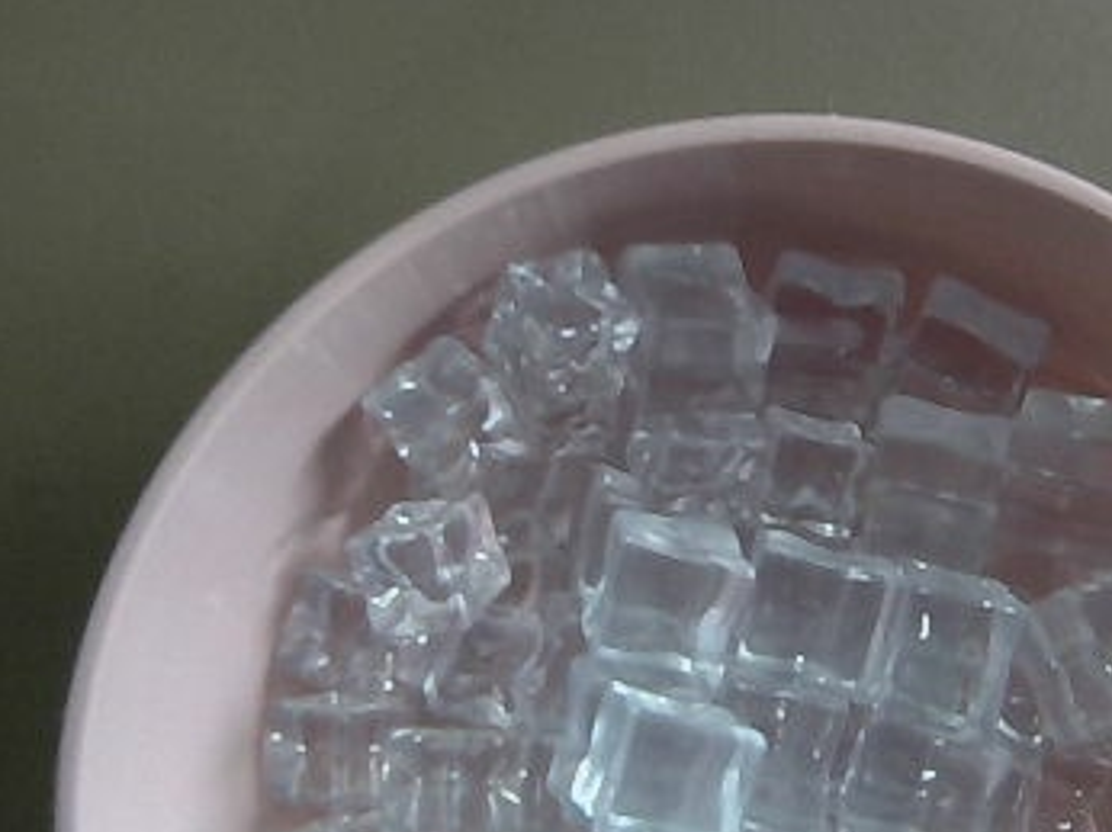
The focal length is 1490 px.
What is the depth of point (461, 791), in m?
0.26
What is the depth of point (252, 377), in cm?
20.0
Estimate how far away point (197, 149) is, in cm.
29.4
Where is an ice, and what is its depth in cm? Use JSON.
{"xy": [666, 772], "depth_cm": 24.8}
